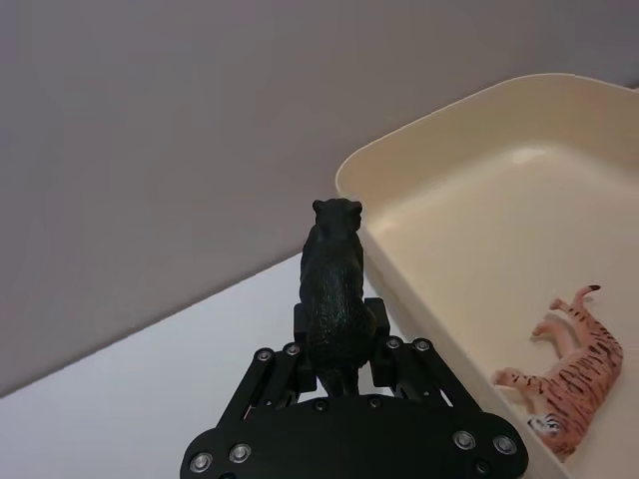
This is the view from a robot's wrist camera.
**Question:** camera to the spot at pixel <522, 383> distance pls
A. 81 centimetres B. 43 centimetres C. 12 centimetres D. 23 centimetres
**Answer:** D

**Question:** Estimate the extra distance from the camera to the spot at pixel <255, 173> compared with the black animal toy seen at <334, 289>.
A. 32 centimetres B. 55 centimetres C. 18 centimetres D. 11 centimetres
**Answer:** C

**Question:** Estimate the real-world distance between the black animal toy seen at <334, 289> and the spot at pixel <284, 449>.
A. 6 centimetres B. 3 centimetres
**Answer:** A

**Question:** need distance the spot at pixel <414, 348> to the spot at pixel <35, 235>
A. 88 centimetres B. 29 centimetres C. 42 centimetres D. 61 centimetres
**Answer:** B

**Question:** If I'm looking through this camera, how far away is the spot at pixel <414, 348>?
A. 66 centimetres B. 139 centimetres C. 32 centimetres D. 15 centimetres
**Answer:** D

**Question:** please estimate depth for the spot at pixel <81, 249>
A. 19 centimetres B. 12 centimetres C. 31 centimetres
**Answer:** C

